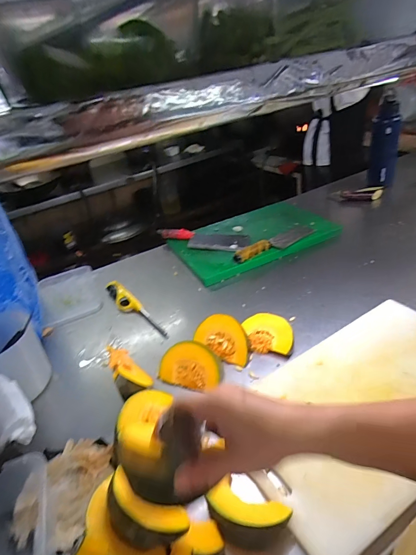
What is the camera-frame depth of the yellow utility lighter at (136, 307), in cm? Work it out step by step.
Edges: (108, 283), (166, 338)
Actual size parallel to the image plane ≈ 19.3 cm
Size in pixels = √((166 - 108)² + (338 - 283)²) = 80 px
Focal length ≈ 340 px
Depth = focal length · actual size / size in pixels = 340 · 19.3 / 80 = 82.0 cm
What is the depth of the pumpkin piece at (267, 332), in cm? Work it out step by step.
Edges: (244, 331), (293, 331)
Actual size parallel to the image plane ≈ 9.5 cm
Size in pixels = 293 - 244 = 49 px
Depth = focal length · actual size / size in pixels = 340 · 9.5 / 49 = 65.9 cm
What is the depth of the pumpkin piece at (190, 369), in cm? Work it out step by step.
Edges: (159, 367), (221, 367)
Actual size parallel to the image plane ≈ 11.5 cm
Size in pixels = 221 - 159 = 62 px
Depth = focal length · actual size / size in pixels = 340 · 11.5 / 62 = 63.1 cm
